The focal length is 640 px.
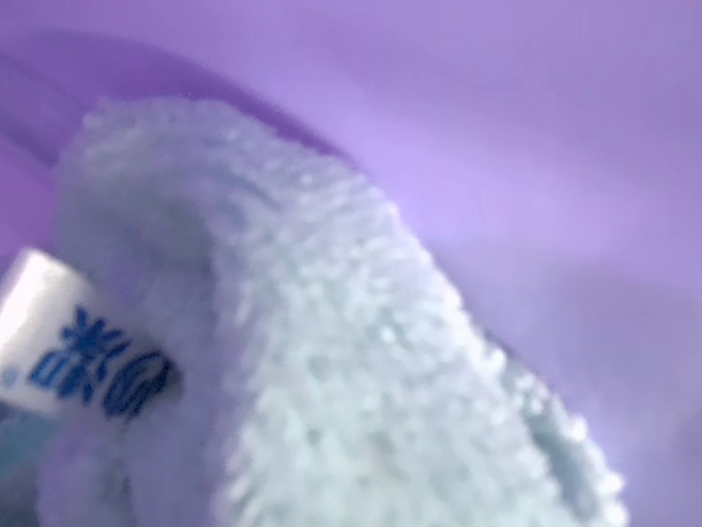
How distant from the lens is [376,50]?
0.065 meters

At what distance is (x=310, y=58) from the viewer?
0.218ft

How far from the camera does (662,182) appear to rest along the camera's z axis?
0.226ft

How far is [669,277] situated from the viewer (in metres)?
0.074

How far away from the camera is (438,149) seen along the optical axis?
0.231 ft

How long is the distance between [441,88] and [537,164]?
12 mm

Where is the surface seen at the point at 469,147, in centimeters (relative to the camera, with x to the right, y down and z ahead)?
(1.2, -1.2, 7.0)

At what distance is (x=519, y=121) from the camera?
67 mm

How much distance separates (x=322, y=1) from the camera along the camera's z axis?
0.206ft

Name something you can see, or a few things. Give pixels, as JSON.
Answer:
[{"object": "white tag", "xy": [48, 347]}, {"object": "cloth", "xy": [348, 396]}]

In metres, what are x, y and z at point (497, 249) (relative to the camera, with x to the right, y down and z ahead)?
(0.016, -0.002, 0.076)

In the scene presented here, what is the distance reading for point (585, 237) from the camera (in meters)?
0.073
